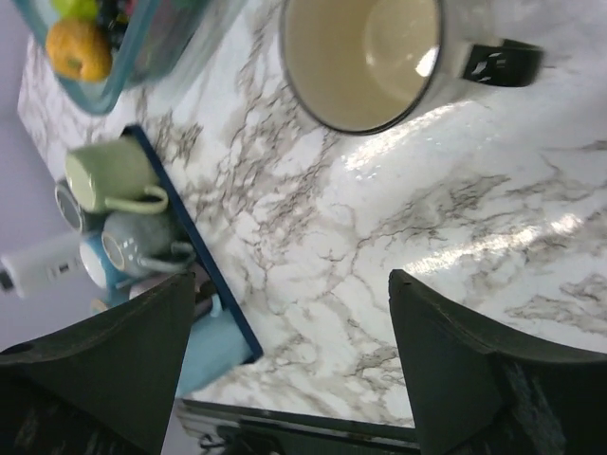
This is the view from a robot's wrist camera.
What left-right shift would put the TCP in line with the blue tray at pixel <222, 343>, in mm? left: 100 millimeters
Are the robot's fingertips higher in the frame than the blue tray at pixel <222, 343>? yes
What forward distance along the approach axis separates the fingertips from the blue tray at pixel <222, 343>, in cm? 11.4 centimeters
